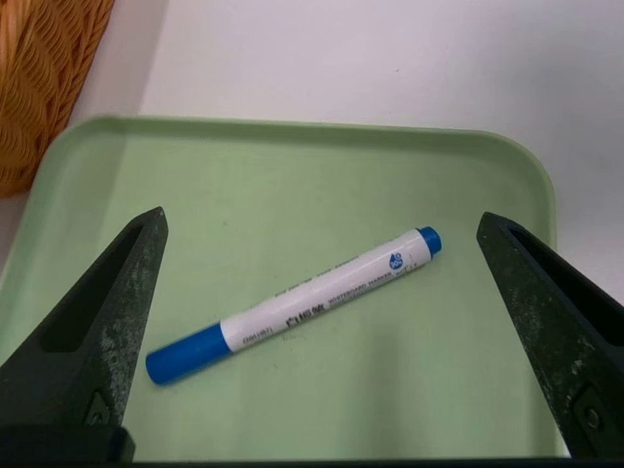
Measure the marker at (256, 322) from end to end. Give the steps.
Real size: about 14.4 cm
Edges: (148, 374), (440, 237)
Size in the image = sqrt((440 - 148)^2 + (374 - 237)^2) = 323 px
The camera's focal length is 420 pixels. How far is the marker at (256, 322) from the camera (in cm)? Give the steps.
Distance from the camera = focal length * real size / size in the image = 420 * 14.4 / 323 = 18.7 cm
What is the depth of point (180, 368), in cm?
18.8
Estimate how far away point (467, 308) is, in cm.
18.9
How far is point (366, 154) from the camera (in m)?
0.22
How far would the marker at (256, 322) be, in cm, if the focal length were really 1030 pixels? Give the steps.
Distance from the camera = focal length * real size / size in the image = 1030 * 14.4 / 323 = 45.9 cm
